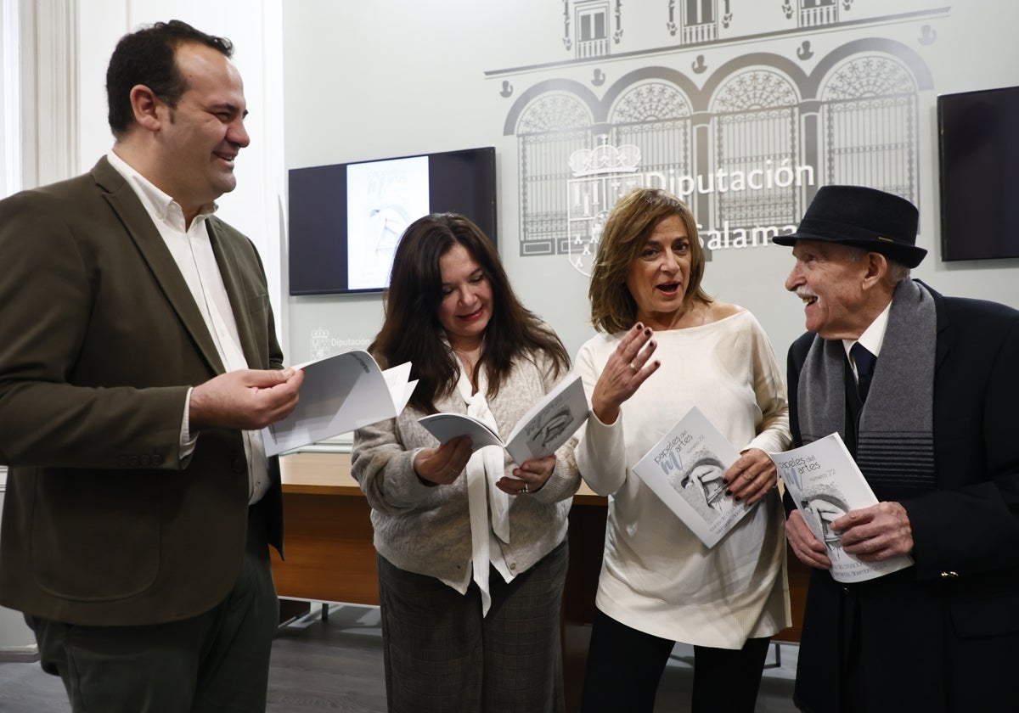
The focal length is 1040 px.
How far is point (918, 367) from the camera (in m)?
1.900
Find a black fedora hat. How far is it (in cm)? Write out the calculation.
Pixel: (861, 222)
Edges: (771, 238), (914, 230)
Size in the image = √((914 - 771)² + (238 - 230)²) = 143 px
Actual size ≈ 27.2 cm
Distance = focal length × actual size / size in the image = 1040 × 27.2 / 143 = 197.8 cm
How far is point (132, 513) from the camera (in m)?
1.734
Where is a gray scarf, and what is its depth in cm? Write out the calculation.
Pixel: (886, 398)
Edges: (878, 498), (903, 280)
Size in the image = √((903 - 878)² + (498 - 280)²) = 219 px
Actual size ≈ 40.5 cm
Distance = focal length × actual size / size in the image = 1040 × 40.5 / 219 = 192.3 cm
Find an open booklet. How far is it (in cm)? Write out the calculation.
Pixel: (528, 429)
Edges: (430, 433), (587, 412)
Size in the image = √((587 - 430)² + (433 - 412)²) = 158 px
Actual size ≈ 29.2 cm
Distance = focal length × actual size / size in the image = 1040 × 29.2 / 158 = 192.2 cm
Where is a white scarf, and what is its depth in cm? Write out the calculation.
Pixel: (483, 488)
Edges: (479, 370), (487, 612)
Size in the image = √((487 - 479)² + (612 - 370)²) = 242 px
Actual size ≈ 50.4 cm
Distance = focal length × actual size / size in the image = 1040 × 50.4 / 242 = 216.6 cm
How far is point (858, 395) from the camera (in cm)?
199.6
